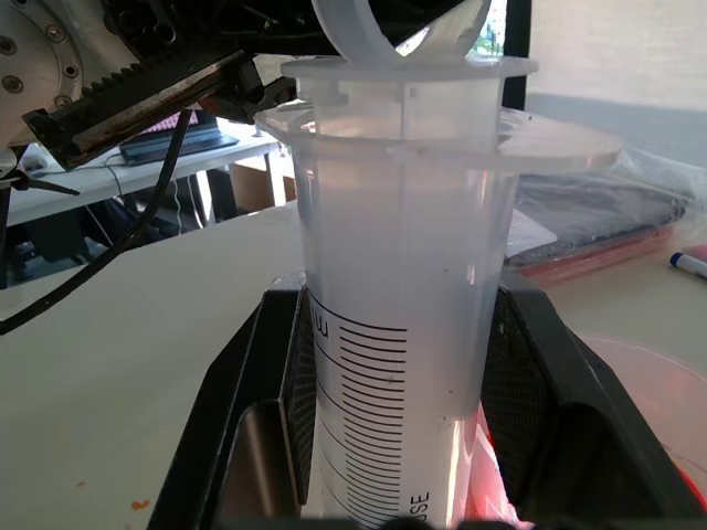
Question: Could you tell me how far apart the spot at pixel <434, 197> and the spot at pixel <361, 384> really are in centimeters? Round it. Write numbers in words.
Answer: four centimetres

Question: Could you tell me how far apart the spot at pixel <346, 49> and the spot at pixel <576, 41> really are in centimeters? Round it. Write numbers in words.
Answer: ninety-two centimetres

Question: Could you tell me how far apart the spot at pixel <485, 281> and the spot at pixel <557, 43> really are in centimeters? Round it. Write numbers in words.
Answer: ninety-four centimetres

Question: Are the camera and the spot at pixel <557, 43> separated by more than 42 centimetres? Return a boolean.
Answer: true

Question: Find the distance between the spot at pixel <434, 197> and the camera. Report lengths in centimeters. Round it. Write numbers in words.
Answer: six centimetres

Question: Which is the more distant of the spot at pixel <576, 41> and the spot at pixel <295, 515>?
Answer: the spot at pixel <576, 41>

Question: i need the depth for the spot at pixel <361, 384>
Report lengths in centimeters. Round it. Write numbers in words.
Answer: eight centimetres

